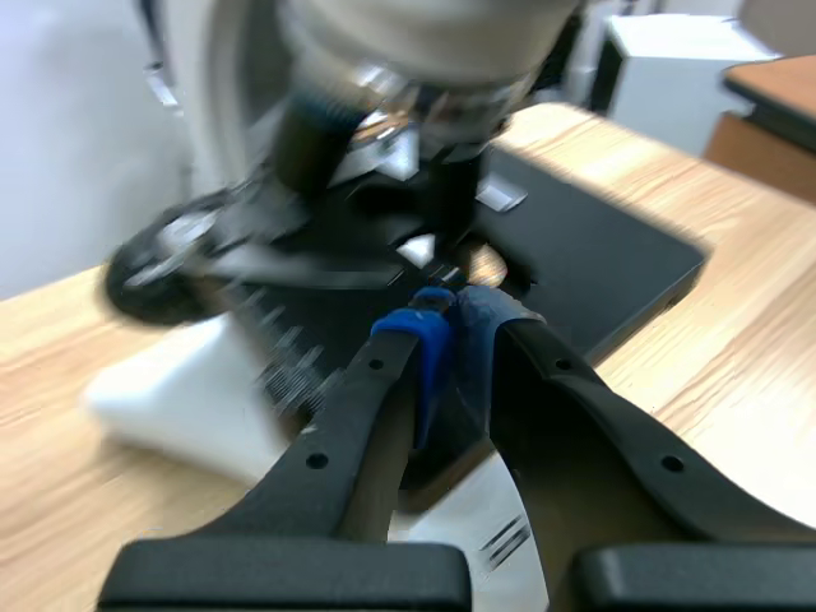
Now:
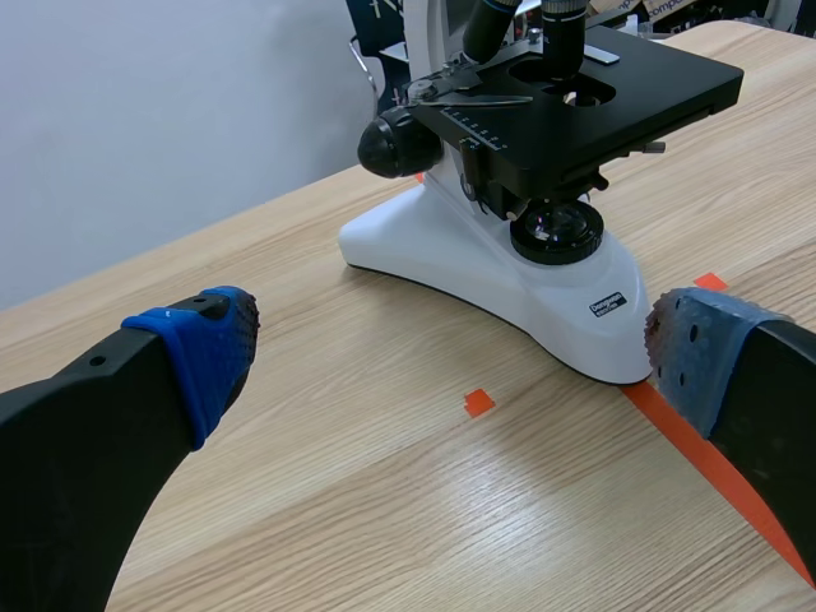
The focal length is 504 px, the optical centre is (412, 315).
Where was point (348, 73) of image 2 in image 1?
[149, 105]
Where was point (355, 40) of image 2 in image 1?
[158, 67]
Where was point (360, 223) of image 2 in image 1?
[121, 379]
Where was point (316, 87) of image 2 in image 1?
[106, 118]
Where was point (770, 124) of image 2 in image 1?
hidden
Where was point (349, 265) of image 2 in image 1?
[111, 433]
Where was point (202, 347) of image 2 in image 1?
on the gripper
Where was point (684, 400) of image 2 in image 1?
on the gripper
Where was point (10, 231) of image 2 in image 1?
out of view
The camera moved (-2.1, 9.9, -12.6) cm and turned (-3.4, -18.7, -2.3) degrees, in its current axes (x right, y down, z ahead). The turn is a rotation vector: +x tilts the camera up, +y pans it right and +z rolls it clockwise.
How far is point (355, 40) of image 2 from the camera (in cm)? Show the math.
In image 1: (158, 67)
Lens distortion: small
Without the rotation = (158, 67) rotated by (3.4, 18.7, 2.3) degrees = (346, 49)
Parallax in x = 346 - 355 = -9 px, too small to triangulate
Depth ≈ 147.9 cm
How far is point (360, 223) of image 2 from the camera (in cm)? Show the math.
In image 1: (121, 379)
Lens distortion: small
Without the rotation = (121, 379) rotated by (3.4, 18.7, 2.3) degrees = (311, 336)
Parallax in y = 336 - 223 = 113 px
Pixels from centre = 336 - 315 = 21 px
Depth = (focal length · move down - pixels from centre · move ahead) / parallax = (504 · 9.9 - 21 · (-12.6)) / 113 = (4989.6 - (-264.6)) / 113 = 5254.2 / 113 = 46.5 cm
